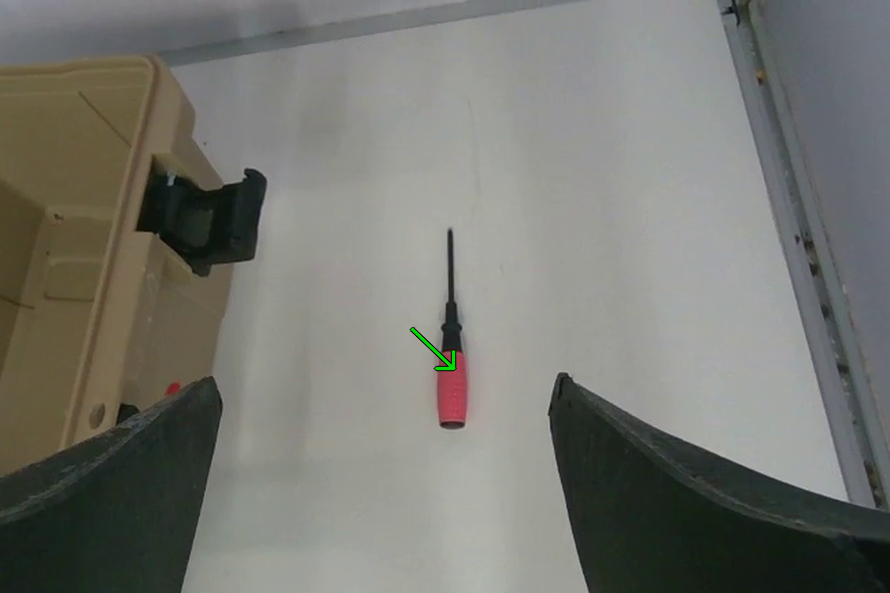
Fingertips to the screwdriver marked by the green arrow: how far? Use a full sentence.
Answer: The distance separating the screwdriver marked by the green arrow from the fingertips is 290 mm.
